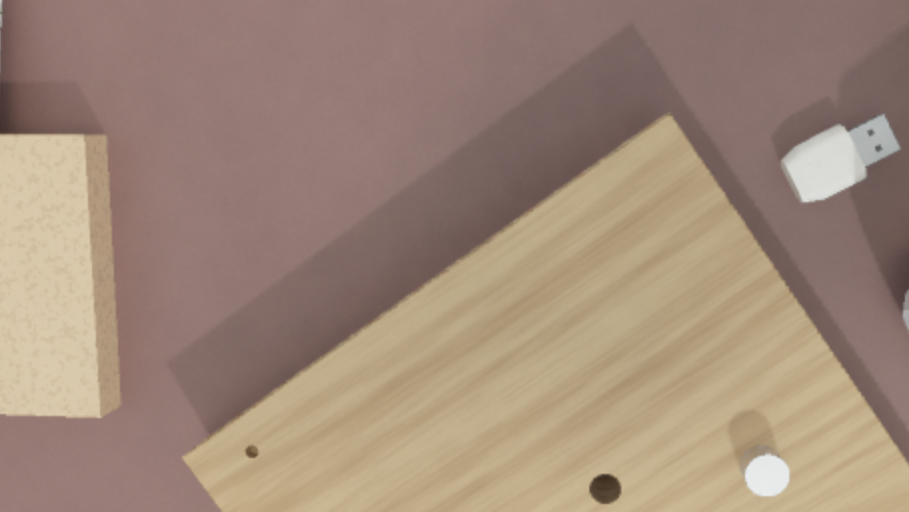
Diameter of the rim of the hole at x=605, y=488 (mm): 10mm
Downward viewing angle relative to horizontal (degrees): 82 degrees
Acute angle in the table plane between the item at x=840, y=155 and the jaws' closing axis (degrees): 28 degrees
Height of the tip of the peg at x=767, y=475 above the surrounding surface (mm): 10mm
